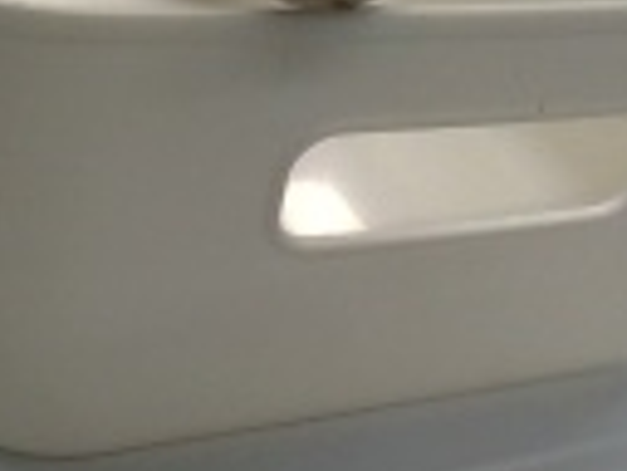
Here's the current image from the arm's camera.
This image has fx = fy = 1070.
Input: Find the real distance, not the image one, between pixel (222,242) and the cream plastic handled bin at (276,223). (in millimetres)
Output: about 9 mm
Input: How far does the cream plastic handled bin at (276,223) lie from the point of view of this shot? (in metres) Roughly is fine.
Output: about 0.17 m
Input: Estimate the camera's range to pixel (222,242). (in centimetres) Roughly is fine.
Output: about 17 cm
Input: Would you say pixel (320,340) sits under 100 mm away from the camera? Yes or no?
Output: no
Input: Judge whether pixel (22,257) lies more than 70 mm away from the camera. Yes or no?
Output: yes
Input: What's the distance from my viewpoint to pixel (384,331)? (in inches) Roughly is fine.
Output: about 8 in
